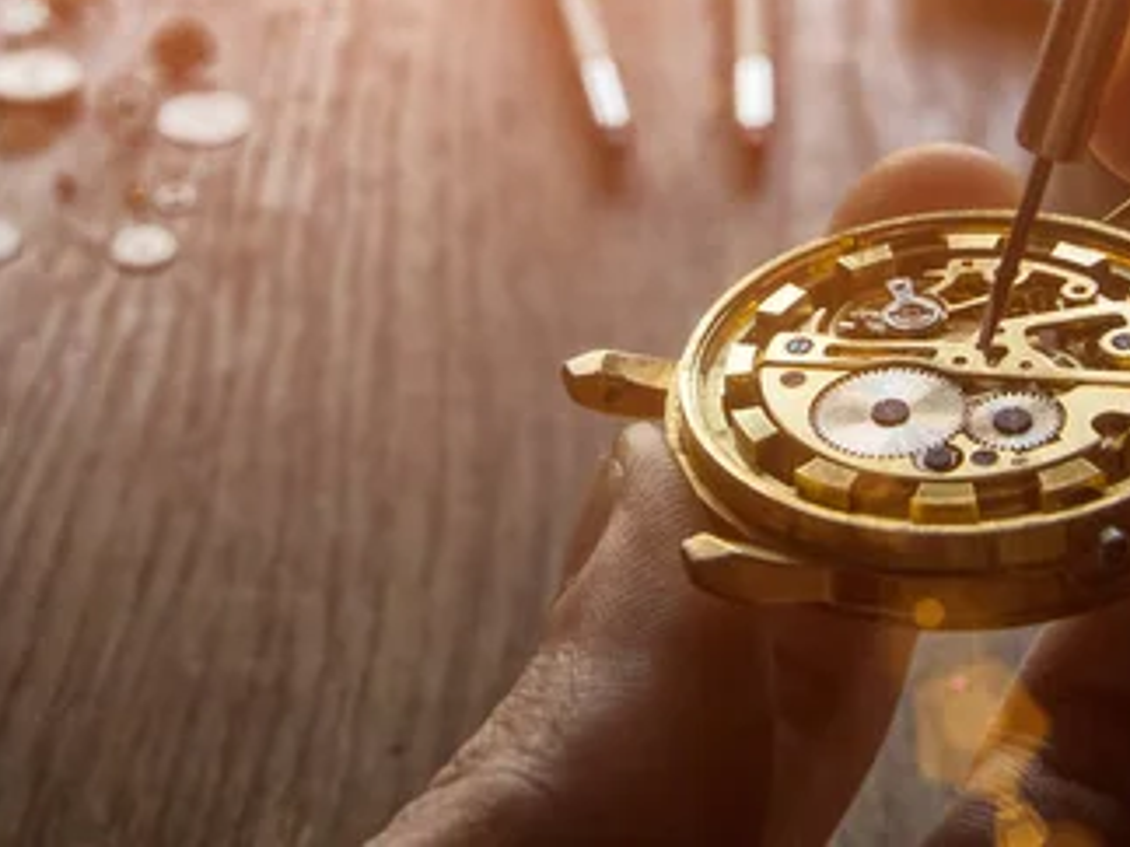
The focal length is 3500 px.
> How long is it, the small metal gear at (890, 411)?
10 millimetres
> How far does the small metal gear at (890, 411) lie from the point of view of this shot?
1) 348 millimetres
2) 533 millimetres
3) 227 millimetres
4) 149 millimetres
3) 227 millimetres
